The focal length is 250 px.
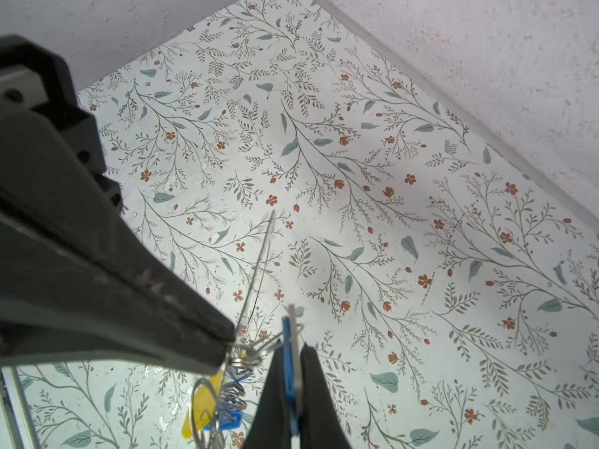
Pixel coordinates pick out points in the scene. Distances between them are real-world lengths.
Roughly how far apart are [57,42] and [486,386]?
2.719 feet

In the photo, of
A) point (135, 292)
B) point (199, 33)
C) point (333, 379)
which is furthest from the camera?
point (199, 33)

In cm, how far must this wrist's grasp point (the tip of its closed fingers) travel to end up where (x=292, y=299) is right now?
24.3

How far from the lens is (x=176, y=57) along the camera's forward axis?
0.475 meters

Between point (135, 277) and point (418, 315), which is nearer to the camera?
point (135, 277)

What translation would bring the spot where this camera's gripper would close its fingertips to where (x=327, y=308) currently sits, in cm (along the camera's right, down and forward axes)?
(3.8, 5.4, 23.4)

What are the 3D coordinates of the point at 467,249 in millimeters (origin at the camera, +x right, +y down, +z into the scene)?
(231, 32, 350)

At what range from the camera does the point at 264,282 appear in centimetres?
34.1

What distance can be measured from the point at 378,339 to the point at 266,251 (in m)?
0.179

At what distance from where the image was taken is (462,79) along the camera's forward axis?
0.423 meters

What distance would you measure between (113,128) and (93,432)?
41.2cm

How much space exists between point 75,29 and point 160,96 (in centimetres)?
19.5

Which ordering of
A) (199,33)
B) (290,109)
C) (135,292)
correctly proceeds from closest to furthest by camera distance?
(135,292) < (290,109) < (199,33)

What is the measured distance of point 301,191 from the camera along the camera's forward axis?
38.2 centimetres

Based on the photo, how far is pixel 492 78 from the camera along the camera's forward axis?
0.389 meters

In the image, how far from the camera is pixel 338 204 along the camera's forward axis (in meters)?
0.374

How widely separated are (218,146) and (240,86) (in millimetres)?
122

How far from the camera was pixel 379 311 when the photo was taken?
12.88 inches

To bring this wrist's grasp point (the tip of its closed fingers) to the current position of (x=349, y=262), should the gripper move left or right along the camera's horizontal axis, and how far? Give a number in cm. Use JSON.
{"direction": "right", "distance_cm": 7.0}

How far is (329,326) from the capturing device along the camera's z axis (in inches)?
12.71

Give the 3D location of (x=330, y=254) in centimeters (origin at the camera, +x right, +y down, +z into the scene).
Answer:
(4.3, 3.9, 35.1)

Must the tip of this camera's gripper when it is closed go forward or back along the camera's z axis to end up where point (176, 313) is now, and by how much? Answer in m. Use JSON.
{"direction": "back", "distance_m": 0.029}

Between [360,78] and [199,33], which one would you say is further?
[199,33]

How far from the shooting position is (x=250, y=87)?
447 millimetres

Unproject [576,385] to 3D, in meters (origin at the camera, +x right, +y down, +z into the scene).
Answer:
(0.321, 0.175, 0.298)

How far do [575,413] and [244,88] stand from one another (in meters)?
0.614

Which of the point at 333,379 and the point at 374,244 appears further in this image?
the point at 374,244
